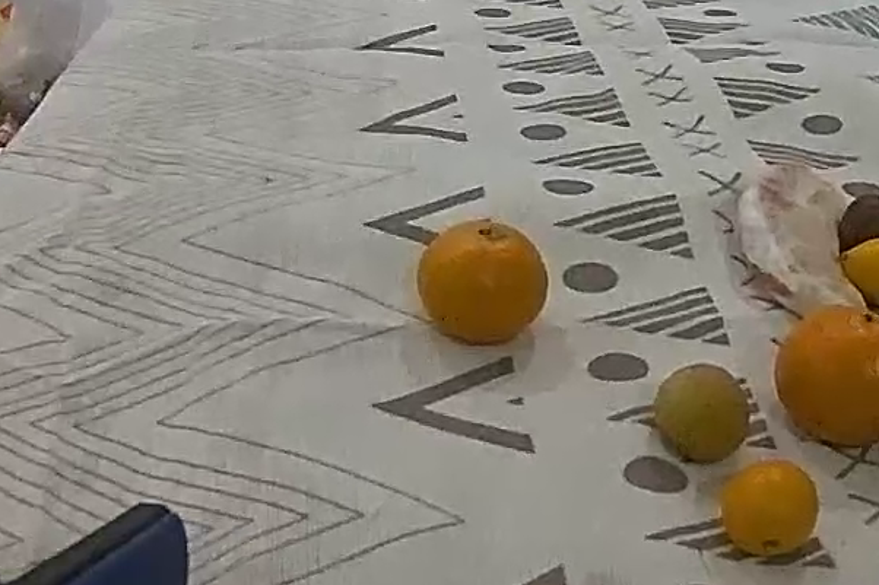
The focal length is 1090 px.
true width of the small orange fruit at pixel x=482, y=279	4.0 cm.
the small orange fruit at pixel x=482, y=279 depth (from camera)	32.6 cm.
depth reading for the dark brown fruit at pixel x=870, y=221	38.3 cm.
